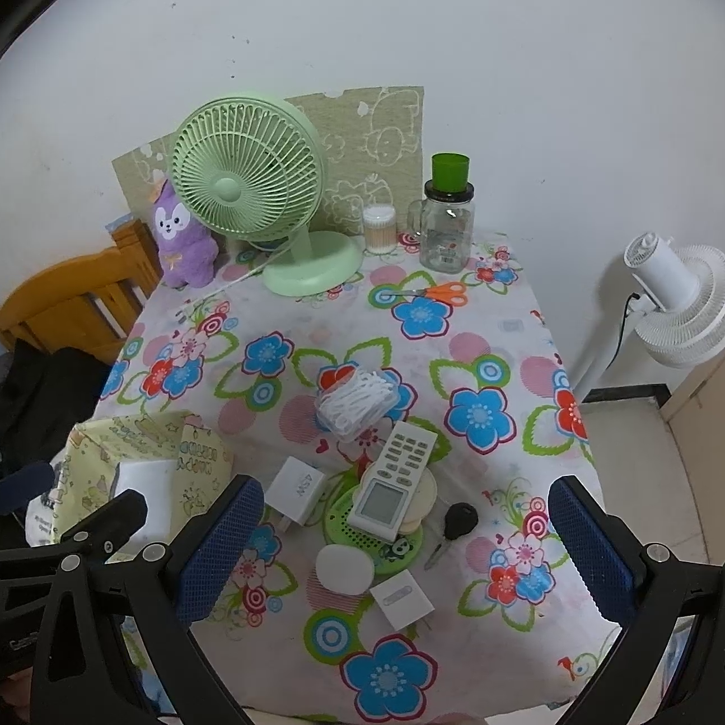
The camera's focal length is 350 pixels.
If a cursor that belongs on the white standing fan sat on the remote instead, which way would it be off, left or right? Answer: left
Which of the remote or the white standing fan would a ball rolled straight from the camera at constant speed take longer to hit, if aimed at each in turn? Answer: the white standing fan
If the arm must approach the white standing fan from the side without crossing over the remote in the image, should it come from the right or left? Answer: right
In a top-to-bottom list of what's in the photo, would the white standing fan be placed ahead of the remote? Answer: yes
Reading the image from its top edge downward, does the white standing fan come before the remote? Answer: yes
